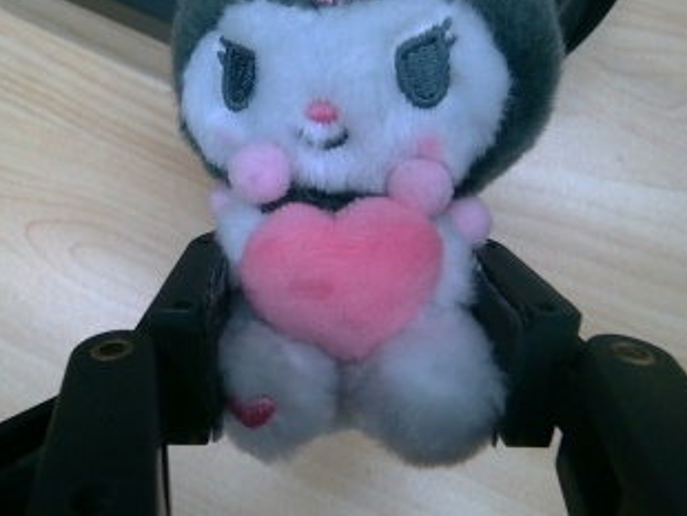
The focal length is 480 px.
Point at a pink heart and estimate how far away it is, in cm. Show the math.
Position in the image: (337, 271)
Edge pixels: (260, 229), (422, 306)
Apparent size = √((422 - 260)² + (306 - 229)²) = 179 px
Real size ≈ 2.7 cm
Distance from the camera = focal length · real size / apparent size = 480 · 2.7 / 179 = 7.2 cm
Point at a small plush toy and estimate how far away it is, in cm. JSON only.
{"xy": [366, 89], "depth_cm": 6.6}
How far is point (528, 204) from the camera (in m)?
0.188
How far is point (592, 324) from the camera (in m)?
0.186
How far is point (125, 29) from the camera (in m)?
0.199
